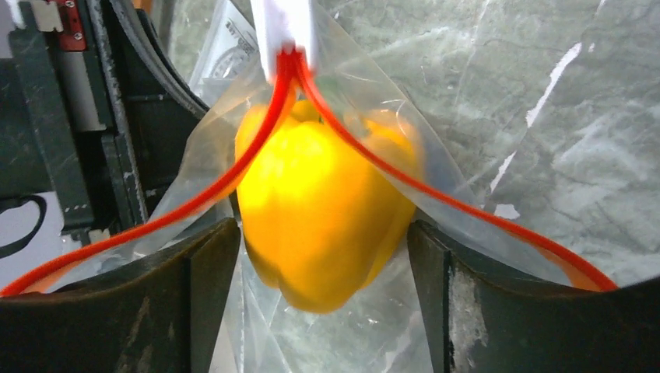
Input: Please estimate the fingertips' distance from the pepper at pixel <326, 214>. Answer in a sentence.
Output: The Euclidean distance from the gripper fingertips to the pepper at pixel <326, 214> is 36 millimetres.
